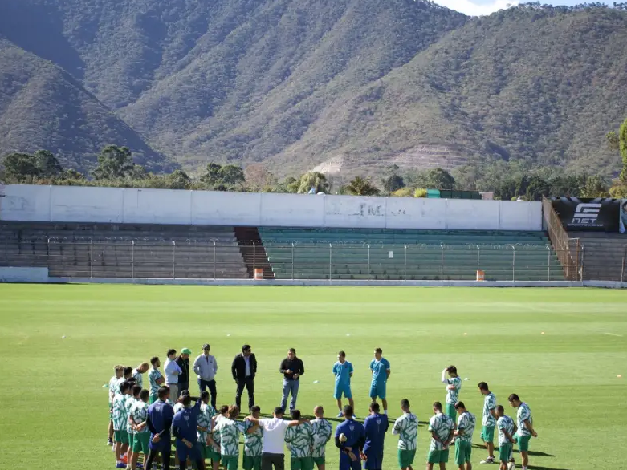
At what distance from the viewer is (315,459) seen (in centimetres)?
1240

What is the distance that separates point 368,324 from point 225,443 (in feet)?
63.6

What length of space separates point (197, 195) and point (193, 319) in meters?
30.0

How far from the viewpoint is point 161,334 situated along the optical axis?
89.0 feet

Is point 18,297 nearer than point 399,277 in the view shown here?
Yes

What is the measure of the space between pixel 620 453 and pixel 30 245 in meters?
45.1

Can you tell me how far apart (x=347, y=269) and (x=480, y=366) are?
1229 inches

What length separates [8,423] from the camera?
15908 millimetres

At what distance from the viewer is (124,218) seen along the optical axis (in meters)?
59.4

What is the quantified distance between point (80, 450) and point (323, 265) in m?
39.9

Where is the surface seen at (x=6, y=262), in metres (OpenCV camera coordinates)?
(-18.59, 1.68, 50.97)

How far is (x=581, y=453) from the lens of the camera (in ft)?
48.3

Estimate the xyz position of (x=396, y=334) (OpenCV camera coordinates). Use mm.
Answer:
(2854, 3448, 28636)

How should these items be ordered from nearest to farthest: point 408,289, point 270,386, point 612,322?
1. point 270,386
2. point 612,322
3. point 408,289

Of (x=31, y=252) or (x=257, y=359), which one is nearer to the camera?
(x=257, y=359)

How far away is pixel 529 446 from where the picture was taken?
1511 centimetres

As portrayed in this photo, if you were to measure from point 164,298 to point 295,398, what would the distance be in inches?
917

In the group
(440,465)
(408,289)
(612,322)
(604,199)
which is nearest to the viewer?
(440,465)

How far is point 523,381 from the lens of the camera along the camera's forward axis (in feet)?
68.1

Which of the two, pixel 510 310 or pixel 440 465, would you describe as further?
pixel 510 310

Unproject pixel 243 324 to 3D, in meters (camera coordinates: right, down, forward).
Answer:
(-2.55, 3.27, 30.52)

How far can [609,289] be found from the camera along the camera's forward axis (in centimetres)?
5171

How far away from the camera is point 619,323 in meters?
32.8
